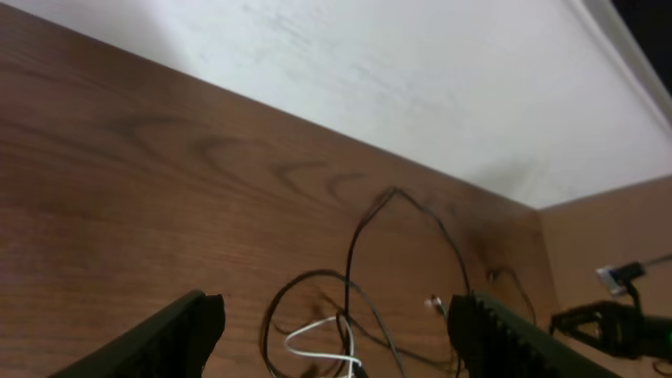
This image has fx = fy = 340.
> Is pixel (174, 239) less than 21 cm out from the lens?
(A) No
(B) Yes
(A)
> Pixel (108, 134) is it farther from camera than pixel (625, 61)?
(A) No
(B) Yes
(A)
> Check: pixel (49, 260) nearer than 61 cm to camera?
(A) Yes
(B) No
(A)
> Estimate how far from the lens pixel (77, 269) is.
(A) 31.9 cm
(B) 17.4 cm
(A)
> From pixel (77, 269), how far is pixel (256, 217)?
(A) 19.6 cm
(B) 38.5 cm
(A)
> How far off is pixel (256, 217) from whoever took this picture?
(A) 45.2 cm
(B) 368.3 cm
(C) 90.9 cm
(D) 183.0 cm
(A)
